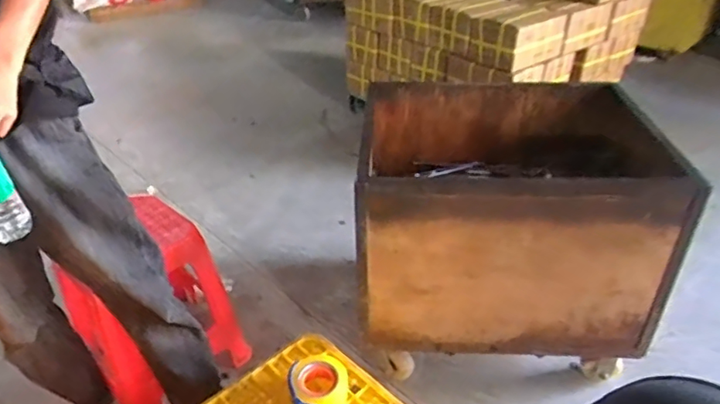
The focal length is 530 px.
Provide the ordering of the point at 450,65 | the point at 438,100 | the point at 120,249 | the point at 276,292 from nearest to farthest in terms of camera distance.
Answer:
the point at 120,249 < the point at 438,100 < the point at 276,292 < the point at 450,65

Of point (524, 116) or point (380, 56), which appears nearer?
point (524, 116)

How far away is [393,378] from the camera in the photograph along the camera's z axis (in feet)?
4.641

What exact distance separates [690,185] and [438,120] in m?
0.737

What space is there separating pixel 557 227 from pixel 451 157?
0.673 m

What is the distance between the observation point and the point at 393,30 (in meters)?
2.516

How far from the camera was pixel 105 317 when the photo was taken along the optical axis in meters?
1.227

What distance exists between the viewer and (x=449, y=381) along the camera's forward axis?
1.401 metres

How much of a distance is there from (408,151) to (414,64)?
89.0 centimetres

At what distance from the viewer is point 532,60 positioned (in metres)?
2.137

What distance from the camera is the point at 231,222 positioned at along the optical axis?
2221 millimetres

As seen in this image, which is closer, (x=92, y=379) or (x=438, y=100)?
(x=92, y=379)

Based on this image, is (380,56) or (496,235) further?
(380,56)

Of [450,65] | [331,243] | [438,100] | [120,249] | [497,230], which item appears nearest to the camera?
[120,249]

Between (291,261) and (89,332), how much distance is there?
26.65 inches

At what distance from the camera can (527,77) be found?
220.9 centimetres

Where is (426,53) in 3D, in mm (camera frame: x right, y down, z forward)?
(298, -667, 2419)

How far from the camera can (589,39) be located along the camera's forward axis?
2.096 m

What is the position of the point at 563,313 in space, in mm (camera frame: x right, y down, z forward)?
(469, 257, 1243)

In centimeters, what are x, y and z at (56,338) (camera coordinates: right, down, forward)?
(-67.2, 30.2, 116.2)

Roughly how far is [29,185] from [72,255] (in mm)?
155

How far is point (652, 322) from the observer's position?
119.8 cm

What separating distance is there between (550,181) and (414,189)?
258mm
